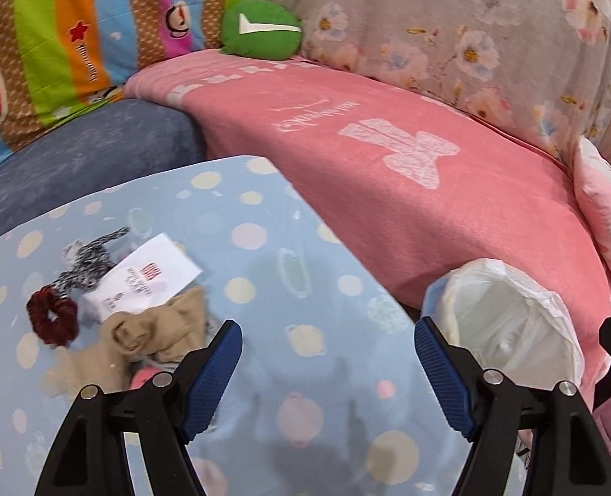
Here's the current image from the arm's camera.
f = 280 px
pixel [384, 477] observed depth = 18.0 cm
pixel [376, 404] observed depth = 23.0 cm
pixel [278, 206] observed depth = 40.6 cm
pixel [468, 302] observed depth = 39.8 cm
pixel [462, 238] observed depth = 38.8 cm
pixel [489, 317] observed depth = 40.4 cm
